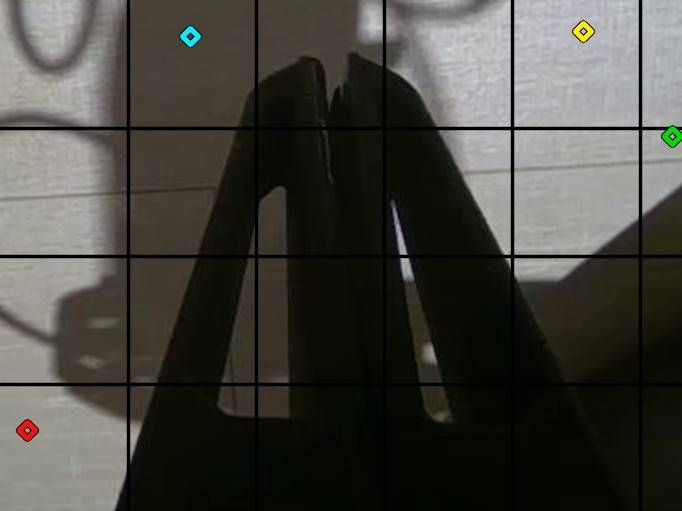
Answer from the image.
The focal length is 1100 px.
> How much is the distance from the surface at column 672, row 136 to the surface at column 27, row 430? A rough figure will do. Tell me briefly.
14 in or so.
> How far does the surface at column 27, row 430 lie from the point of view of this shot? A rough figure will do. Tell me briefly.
22 in or so.
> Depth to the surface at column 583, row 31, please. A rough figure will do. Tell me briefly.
Roughly 19 in from the viewpoint.
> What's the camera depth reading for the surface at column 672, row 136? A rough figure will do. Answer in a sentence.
The depth is 20 in.
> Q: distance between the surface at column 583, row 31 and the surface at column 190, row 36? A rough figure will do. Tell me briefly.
About 7 in apart.
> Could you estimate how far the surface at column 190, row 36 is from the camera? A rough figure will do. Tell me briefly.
18 in or so.
